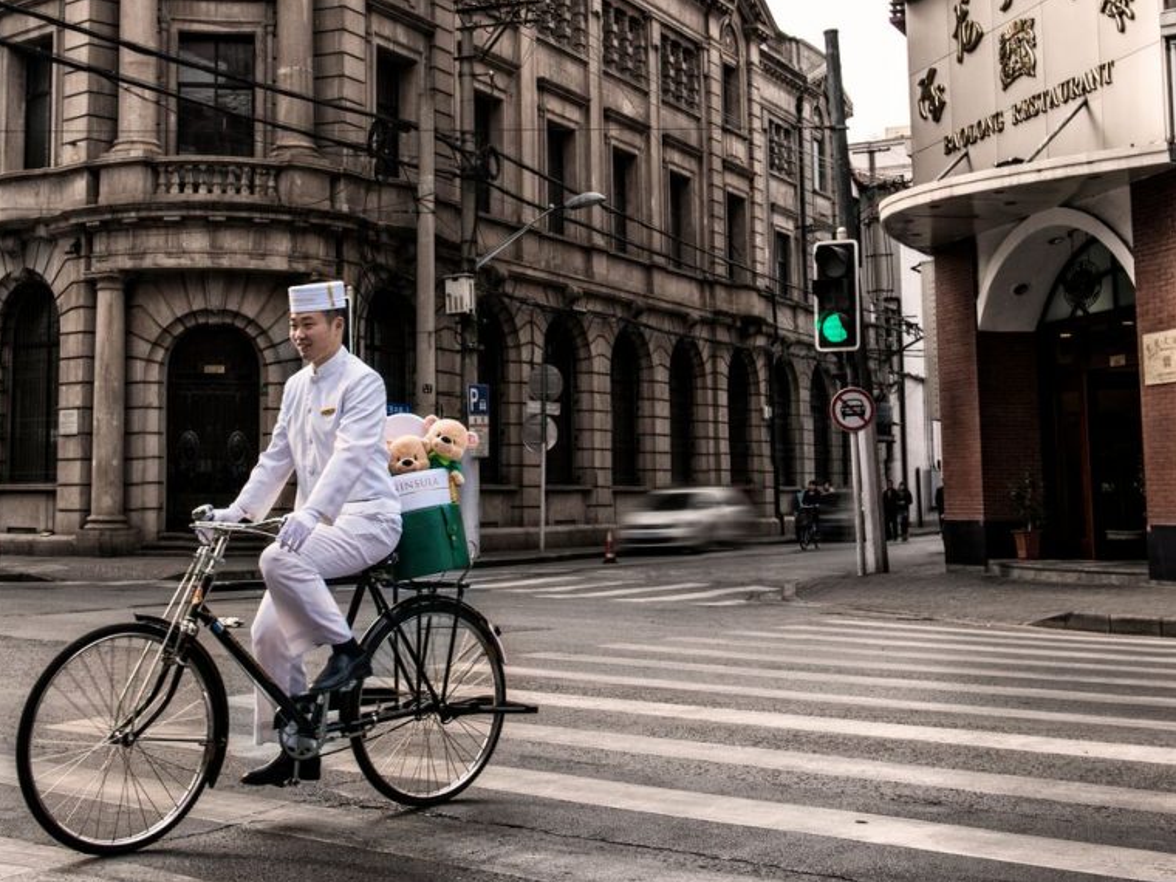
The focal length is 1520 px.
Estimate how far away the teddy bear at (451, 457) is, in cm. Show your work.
Edges: (455, 419), (455, 500)
True size ≈ 32.8 cm
Size in the image = 500 - 419 = 81 px
Depth = focal length × true size / size in the image = 1520 × 32.8 / 81 = 615.5 cm
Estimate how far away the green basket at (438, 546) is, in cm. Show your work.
Edges: (433, 505), (433, 576)
True size ≈ 27.4 cm
Size in the image = 576 - 505 = 71 px
Depth = focal length × true size / size in the image = 1520 × 27.4 / 71 = 586.6 cm
